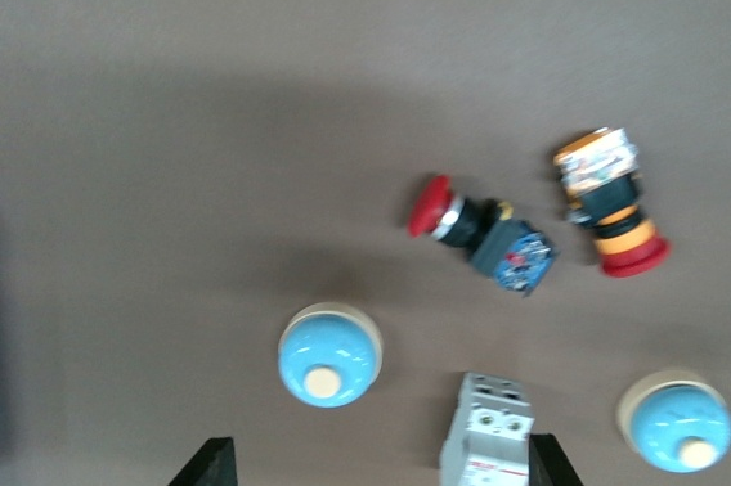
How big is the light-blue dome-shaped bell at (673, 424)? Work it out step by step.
Physical span ≈ 6.2 cm
Endpoints: (642, 456), (711, 387)
Apparent span = sqrt((711 - 642)^2 + (456 - 387)^2) = 98 px
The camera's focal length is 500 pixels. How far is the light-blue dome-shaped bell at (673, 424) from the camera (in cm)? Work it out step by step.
Depth = focal length * physical span / apparent span = 500 * 6.2 / 98 = 31.6 cm
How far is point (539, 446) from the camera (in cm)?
13.8
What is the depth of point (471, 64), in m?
0.265
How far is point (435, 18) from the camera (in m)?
0.258
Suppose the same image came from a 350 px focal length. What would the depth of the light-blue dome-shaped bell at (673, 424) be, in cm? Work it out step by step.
Depth = focal length * physical span / apparent span = 350 * 6.2 / 98 = 22.1 cm
